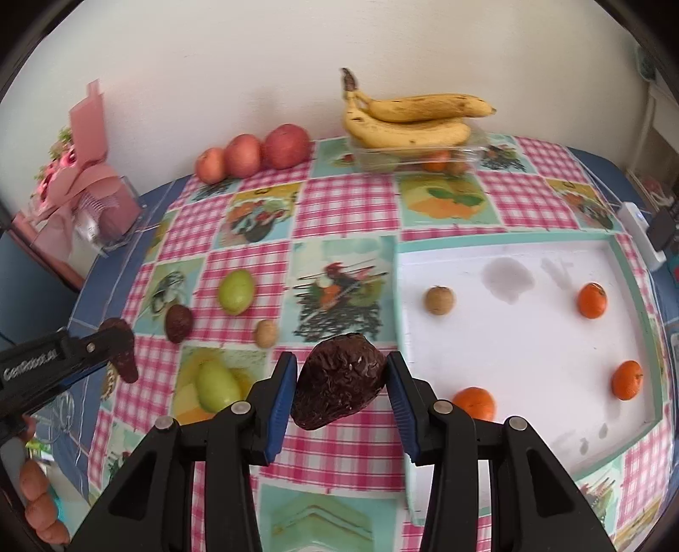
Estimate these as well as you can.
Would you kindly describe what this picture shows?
A black and blue gripper holds a dark brown, wrinkled object over a table with bananas, other fruit and a white tray, with a pink bouquet off to the left.

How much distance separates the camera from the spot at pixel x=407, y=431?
74mm

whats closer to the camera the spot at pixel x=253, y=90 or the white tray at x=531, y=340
the white tray at x=531, y=340

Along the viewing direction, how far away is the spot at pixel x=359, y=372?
100mm

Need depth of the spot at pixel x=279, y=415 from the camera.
76mm

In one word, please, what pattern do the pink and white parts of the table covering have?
Checked

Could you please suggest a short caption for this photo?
A gripper holds a dark, wrinkled item above a table of fruit.

